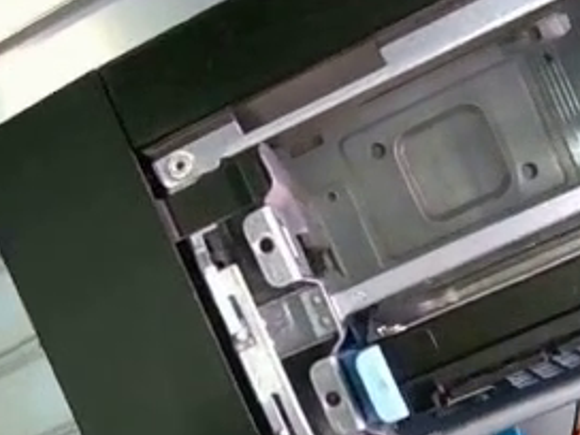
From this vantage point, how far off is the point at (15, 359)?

13.8 in

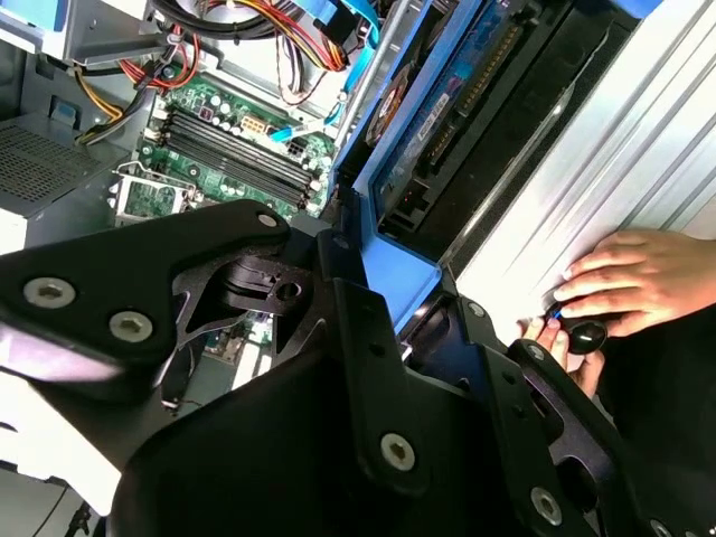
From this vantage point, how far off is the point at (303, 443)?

2.6 in

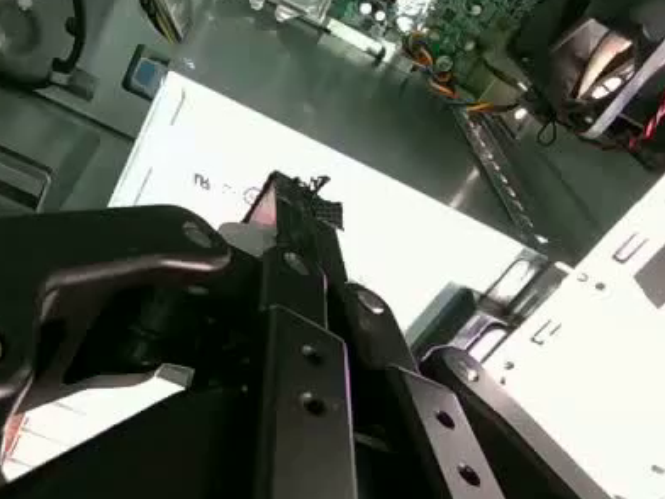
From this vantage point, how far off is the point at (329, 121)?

9.0 in

